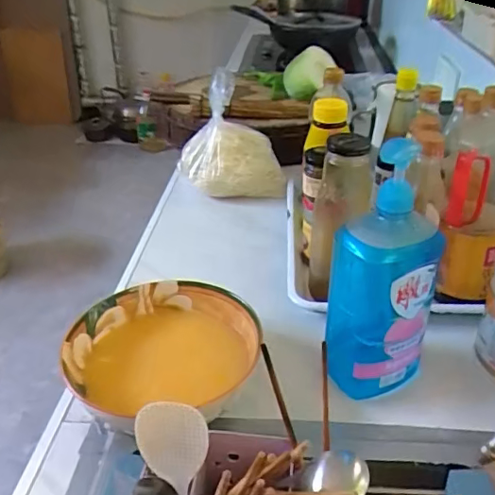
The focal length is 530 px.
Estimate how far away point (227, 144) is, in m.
0.936
